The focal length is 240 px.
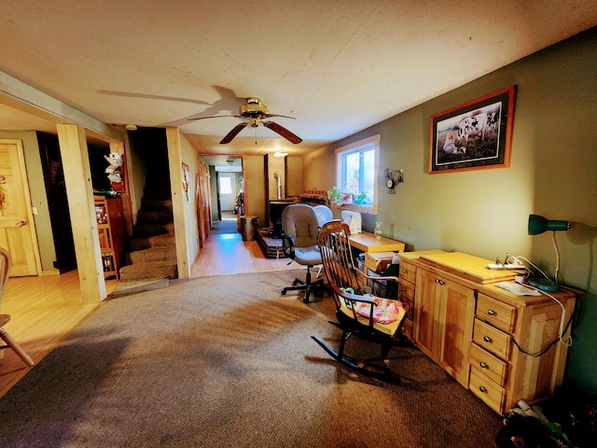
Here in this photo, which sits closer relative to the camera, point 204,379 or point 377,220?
point 204,379

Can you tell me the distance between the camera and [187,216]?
4.07m

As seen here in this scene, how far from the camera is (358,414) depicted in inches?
59.7

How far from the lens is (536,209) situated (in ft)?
5.54

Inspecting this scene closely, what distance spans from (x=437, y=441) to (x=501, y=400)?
0.47m

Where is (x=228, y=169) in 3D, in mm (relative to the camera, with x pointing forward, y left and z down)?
(11031, 3199, -2479)

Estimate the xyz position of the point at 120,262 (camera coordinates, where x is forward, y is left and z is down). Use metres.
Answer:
(3.96, 2.90, 0.63)

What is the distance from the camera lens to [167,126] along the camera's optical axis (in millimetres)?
3514

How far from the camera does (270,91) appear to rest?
228 cm

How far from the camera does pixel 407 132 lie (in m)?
2.85

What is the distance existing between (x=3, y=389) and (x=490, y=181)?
398 centimetres

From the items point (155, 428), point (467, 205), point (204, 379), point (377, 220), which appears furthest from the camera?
point (377, 220)

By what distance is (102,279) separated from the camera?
3.21 metres

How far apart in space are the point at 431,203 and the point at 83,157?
406 centimetres

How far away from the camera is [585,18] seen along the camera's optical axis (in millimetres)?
1293

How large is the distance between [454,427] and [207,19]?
8.81 ft

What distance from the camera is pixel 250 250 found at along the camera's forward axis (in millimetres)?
5539

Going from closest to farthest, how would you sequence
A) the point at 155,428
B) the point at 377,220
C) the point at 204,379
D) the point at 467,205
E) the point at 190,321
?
1. the point at 155,428
2. the point at 204,379
3. the point at 467,205
4. the point at 190,321
5. the point at 377,220

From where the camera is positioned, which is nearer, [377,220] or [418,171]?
[418,171]

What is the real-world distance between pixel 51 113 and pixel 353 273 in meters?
3.33

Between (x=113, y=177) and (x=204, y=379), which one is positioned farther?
(x=113, y=177)

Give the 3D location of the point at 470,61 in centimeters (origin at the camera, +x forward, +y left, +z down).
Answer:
(175, -124, -117)

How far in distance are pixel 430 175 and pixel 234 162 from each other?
724 centimetres
